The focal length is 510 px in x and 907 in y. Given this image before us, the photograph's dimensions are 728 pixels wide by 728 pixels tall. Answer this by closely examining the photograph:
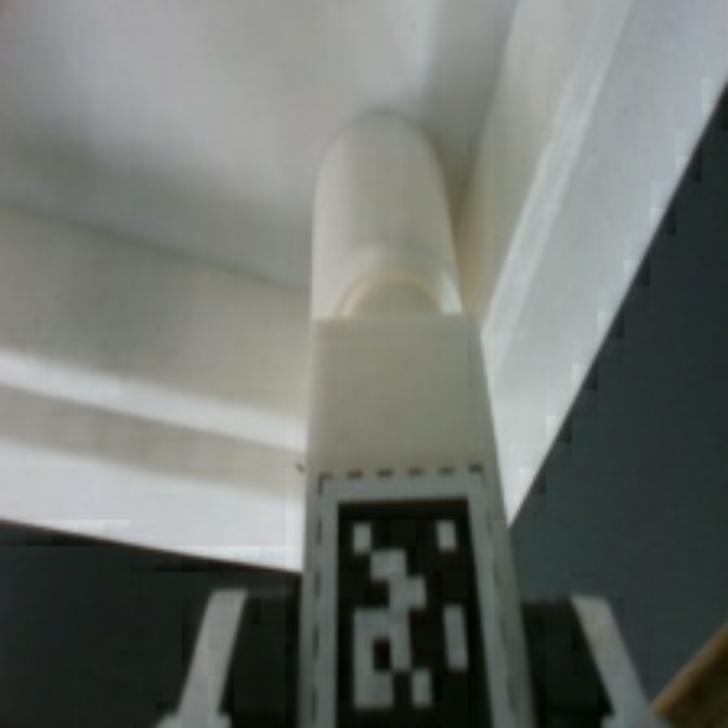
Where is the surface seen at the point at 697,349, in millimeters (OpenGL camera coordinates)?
(99, 2, -156)

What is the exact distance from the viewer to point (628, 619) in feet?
0.746

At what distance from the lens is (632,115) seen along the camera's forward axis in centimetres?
8.9

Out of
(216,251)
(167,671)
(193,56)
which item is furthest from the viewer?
(167,671)

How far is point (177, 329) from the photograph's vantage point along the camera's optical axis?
0.400ft

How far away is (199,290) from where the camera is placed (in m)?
0.128

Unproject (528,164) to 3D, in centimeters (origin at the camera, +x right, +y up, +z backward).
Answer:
(3.0, 2.1, -9.7)

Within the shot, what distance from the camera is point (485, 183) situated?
0.114m

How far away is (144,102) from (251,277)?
1.35 inches

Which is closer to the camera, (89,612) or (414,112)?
(414,112)

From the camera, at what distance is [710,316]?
0.151 meters

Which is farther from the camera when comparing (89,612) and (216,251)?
(89,612)

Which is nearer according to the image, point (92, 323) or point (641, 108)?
point (641, 108)

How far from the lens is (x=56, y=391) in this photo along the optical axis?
0.372ft

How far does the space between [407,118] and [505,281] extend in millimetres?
31

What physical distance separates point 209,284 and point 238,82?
3.2 cm

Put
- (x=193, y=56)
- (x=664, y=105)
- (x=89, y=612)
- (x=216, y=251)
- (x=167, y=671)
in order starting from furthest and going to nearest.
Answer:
1. (x=167, y=671)
2. (x=89, y=612)
3. (x=216, y=251)
4. (x=193, y=56)
5. (x=664, y=105)

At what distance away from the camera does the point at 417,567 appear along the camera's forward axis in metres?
0.066

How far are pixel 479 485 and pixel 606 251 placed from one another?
4.9 centimetres

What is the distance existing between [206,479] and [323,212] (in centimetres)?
5.0

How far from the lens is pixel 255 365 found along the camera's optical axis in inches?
4.87

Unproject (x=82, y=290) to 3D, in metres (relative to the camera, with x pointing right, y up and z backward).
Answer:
(-0.066, 0.009, -0.119)

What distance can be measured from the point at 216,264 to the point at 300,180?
2.7 cm
